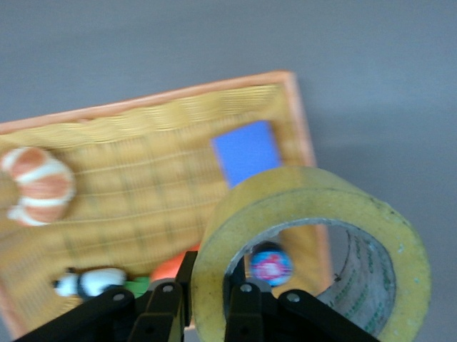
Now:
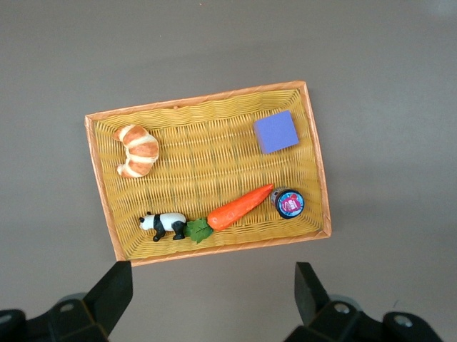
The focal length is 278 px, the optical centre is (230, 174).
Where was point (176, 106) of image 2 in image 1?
[83, 119]
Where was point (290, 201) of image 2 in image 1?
[270, 265]
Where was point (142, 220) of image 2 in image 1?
[57, 284]
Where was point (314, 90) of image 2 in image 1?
[307, 79]
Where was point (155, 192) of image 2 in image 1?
[77, 240]
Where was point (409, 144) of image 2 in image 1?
[442, 155]
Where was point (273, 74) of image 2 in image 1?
[243, 56]
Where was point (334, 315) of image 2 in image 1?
on the gripper
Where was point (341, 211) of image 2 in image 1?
[344, 252]
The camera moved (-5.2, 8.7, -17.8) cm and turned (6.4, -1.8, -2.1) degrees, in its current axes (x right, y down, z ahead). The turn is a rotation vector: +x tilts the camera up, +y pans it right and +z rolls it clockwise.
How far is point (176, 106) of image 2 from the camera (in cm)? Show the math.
Match in image 1: (83, 119)
Lens distortion: small
With the camera's turn undone = (83, 119) rotated by (-6.4, 1.8, 2.1) degrees = (98, 146)
Parallax in x = 98 - 176 = -78 px
Pixels from centre = 98 - 230 = -132 px
Depth = (focal length · move right - pixels from centre · move ahead) / parallax = (278 · (-5.2) - (-132) · (-17.8)) / (-78) = (-1445.6 - 2349.6) / (-78) = -3795.2 / (-78) = 48.7 cm
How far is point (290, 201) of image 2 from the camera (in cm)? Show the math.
Match in image 1: (270, 265)
Lens distortion: small
With the camera's turn undone = (270, 265) rotated by (-6.4, 1.8, 2.1) degrees = (277, 303)
Parallax in y = 303 - 201 = 102 px
Pixels from centre = 303 - 174 = 129 px
Depth = (focal length · move down - pixels from centre · move ahead) / parallax = (278 · 8.7 - 129 · (-17.8)) / 102 = (2418.6 - (-2296.2)) / 102 = 4714.8 / 102 = 46.2 cm
